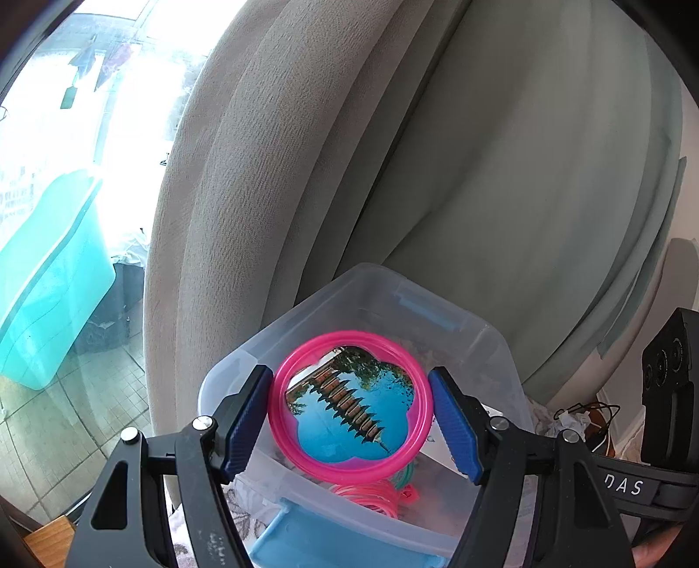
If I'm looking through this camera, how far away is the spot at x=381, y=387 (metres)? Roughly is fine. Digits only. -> 0.11
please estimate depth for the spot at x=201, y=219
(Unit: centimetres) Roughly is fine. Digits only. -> 14
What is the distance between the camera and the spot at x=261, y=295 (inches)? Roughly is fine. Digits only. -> 8
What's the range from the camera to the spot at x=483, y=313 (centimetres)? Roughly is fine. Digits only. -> 46
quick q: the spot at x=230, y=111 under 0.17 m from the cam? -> yes
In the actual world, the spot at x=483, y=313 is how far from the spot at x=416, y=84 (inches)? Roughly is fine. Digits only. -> 16
